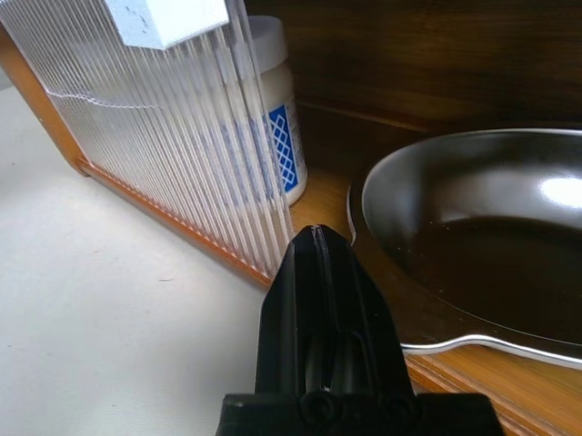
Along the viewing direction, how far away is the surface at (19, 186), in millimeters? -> The depth is 333 millimeters.
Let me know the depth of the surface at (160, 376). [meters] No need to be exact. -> Estimated at 0.16 meters.
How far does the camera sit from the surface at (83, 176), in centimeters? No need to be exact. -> 32 centimeters from the camera.
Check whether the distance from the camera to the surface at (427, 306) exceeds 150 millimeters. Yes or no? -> no
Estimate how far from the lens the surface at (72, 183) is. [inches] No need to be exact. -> 12 inches or so.
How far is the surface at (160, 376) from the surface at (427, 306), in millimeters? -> Close to 122 millimeters.
